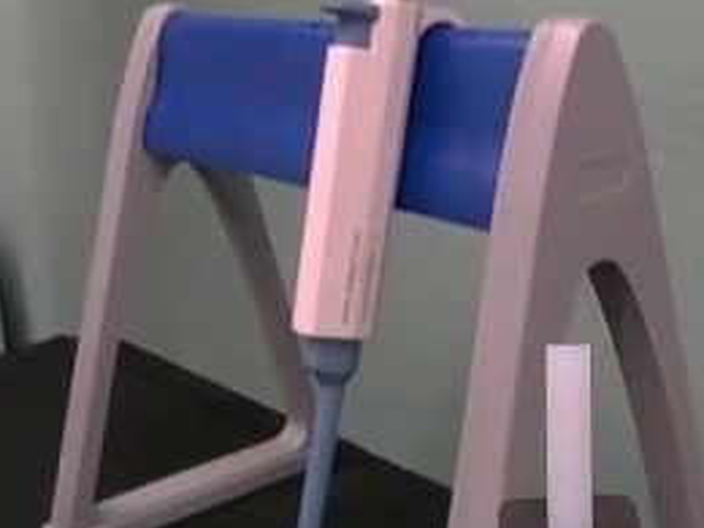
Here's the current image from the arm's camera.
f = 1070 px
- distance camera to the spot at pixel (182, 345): 1.39 m
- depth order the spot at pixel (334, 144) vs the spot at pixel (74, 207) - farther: the spot at pixel (74, 207)
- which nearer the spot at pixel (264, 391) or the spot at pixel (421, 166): the spot at pixel (421, 166)
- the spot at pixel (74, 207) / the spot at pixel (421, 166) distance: 1.21 m
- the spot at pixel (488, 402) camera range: 0.34 m
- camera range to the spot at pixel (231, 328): 1.30 m
